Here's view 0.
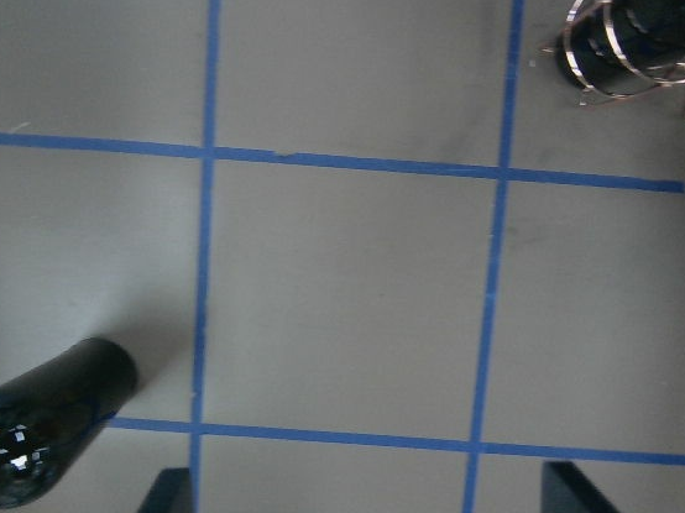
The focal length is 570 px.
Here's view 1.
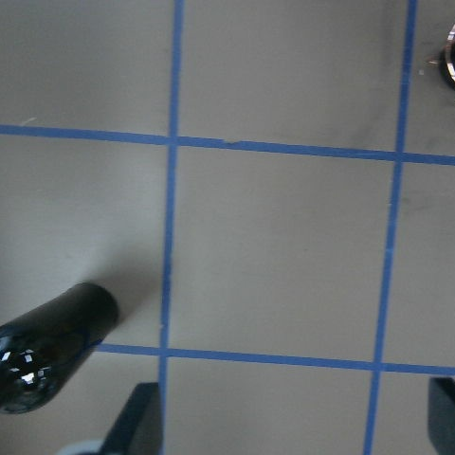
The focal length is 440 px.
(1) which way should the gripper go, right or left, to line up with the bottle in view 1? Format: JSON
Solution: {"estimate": "left"}
